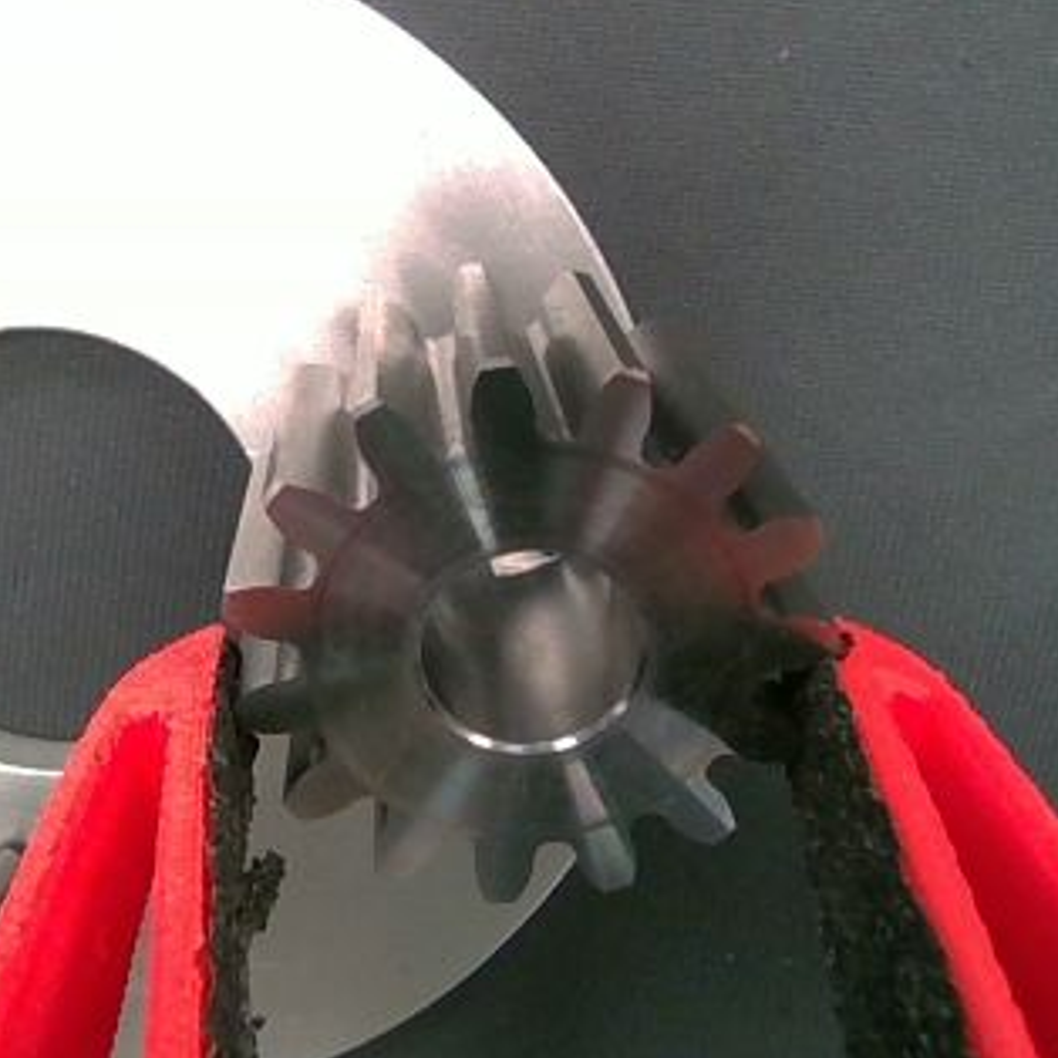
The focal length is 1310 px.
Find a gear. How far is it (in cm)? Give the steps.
Pixel: (510, 601)
Edge pixels: (376, 846), (646, 368)
Size in pixels = √((646 − 376)² + (846 − 368)²) = 549 px
Actual size ≈ 3.9 cm
Distance from the camera = focal length × actual size / size in pixels = 1310 × 3.9 / 549 = 9.3 cm
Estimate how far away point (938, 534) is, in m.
0.15
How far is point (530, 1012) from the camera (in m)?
0.16
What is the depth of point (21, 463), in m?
0.15
